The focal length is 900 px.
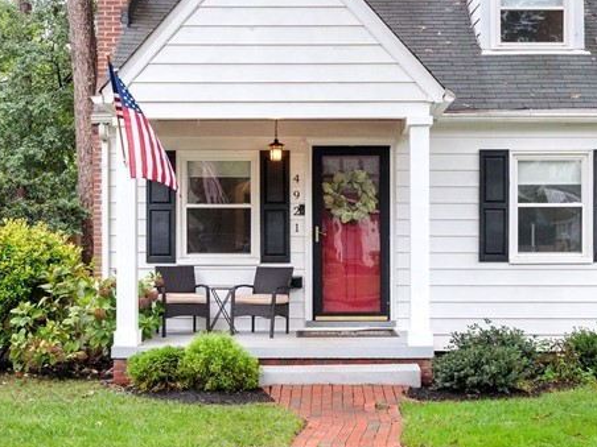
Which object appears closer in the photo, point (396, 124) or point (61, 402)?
point (61, 402)

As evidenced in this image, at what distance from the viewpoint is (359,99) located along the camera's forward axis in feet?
32.6

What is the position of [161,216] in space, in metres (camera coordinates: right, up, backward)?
(-1.71, 0.10, -11.60)

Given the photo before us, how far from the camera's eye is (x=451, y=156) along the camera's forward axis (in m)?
11.2

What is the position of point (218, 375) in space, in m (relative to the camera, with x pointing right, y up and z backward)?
(-0.81, -1.55, -9.61)

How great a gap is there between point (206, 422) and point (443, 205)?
4.50 m

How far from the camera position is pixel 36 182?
65.6 feet

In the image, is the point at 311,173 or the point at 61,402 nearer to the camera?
the point at 61,402

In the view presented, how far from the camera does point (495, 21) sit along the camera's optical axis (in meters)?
11.8

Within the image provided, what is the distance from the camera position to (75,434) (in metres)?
7.54

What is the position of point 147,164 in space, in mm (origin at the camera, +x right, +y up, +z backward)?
(-1457, 589, -8885)

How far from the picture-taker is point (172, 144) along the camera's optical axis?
38.9 ft

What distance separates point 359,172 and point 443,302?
200 centimetres

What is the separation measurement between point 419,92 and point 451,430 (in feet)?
13.1

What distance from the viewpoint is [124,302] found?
10298 mm

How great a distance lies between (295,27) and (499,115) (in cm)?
283

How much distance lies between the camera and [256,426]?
802 centimetres

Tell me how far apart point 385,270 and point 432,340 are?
172cm

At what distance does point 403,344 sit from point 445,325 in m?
1.13

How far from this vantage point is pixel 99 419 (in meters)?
8.11
